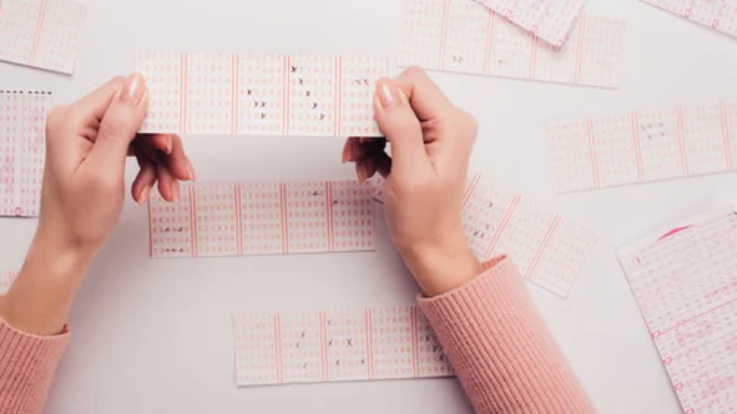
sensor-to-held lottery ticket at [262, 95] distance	33.7 in
